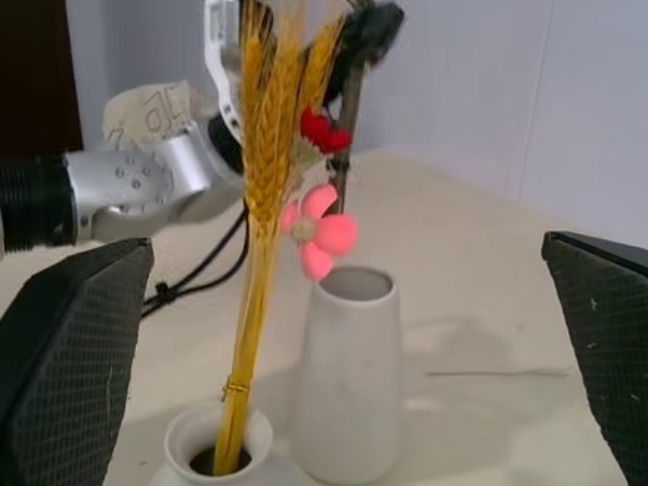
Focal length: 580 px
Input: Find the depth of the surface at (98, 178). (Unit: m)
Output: 0.322 meters.
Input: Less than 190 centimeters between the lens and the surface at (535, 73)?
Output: Yes.
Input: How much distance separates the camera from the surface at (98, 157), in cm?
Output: 33.1 centimeters.
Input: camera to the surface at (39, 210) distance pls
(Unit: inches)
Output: 12.0 inches.
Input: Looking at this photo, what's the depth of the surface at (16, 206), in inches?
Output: 11.7 inches.
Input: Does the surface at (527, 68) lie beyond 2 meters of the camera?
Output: No.
